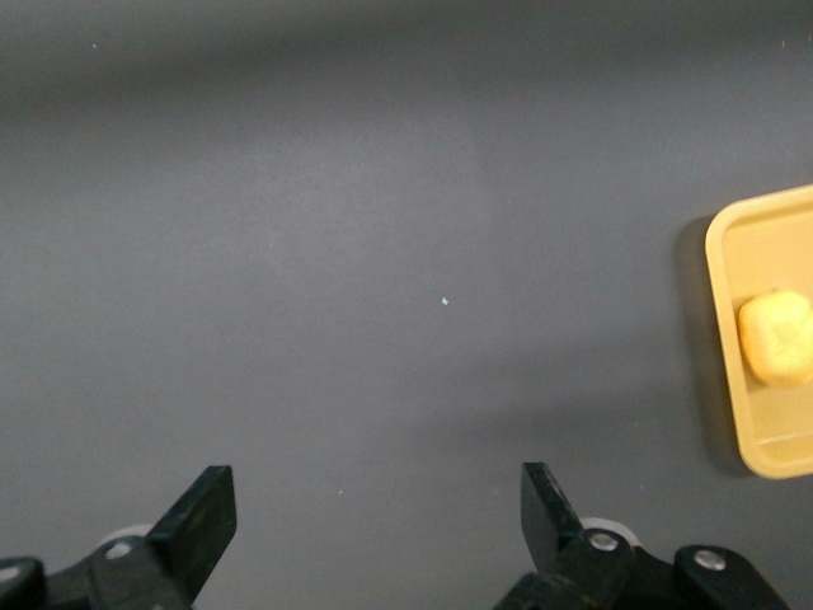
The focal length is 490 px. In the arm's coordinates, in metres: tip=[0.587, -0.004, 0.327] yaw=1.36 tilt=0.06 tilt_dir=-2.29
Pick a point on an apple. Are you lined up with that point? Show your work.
Apple: at (778, 318)
Going straight down, the gripper lands at: (419, 353)
Error right in the image ≈ 0.318 m
Error up in the image ≈ 0.033 m
Image right, in the arm's axes = (cos(yaw), sin(yaw)) = (cos(1.36), sin(1.36)) = (0.209, 0.978)
Image up, in the arm's axes = (-sin(yaw), cos(yaw)) = (-0.978, 0.209)
Move = error right × image right + error up × image up = 0.318 × (0.209, 0.978) + 0.033 × (-0.978, 0.209) = (0.034, 0.318) m
Goal = tip + move = (0.587, -0.004) + (0.034, 0.318) = (0.621, 0.314) m
Distance to move = √(0.034² + 0.318²) = 0.320 m
Lined up (within 0.02 m)? 0.320 ≥ 0.02, so no
